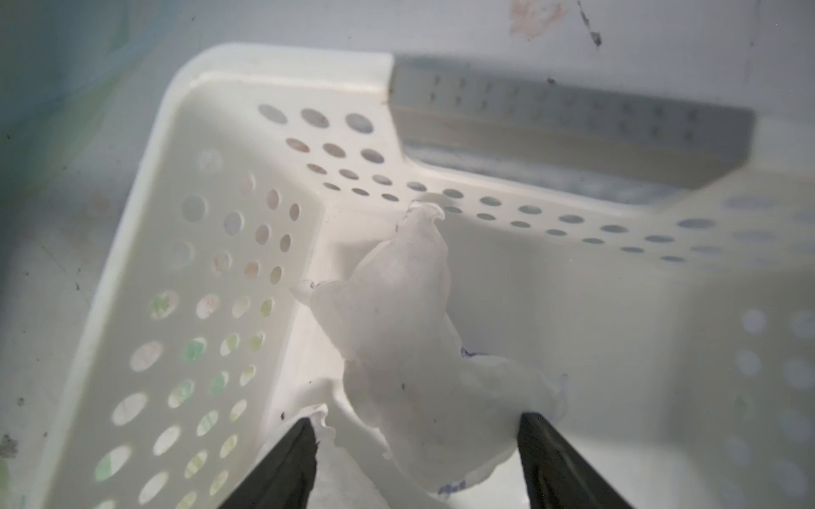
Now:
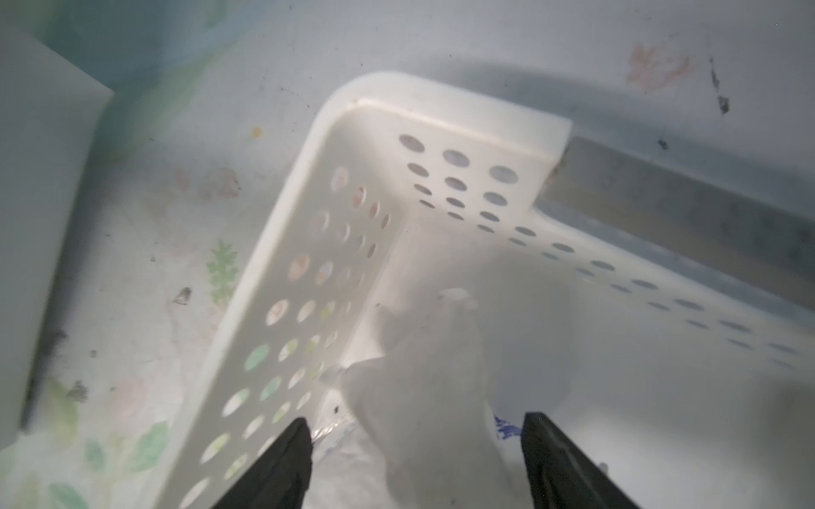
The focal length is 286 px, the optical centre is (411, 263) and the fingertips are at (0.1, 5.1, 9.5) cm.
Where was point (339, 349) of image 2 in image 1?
[274, 350]
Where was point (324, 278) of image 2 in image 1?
[223, 270]
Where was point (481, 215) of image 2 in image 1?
[376, 182]
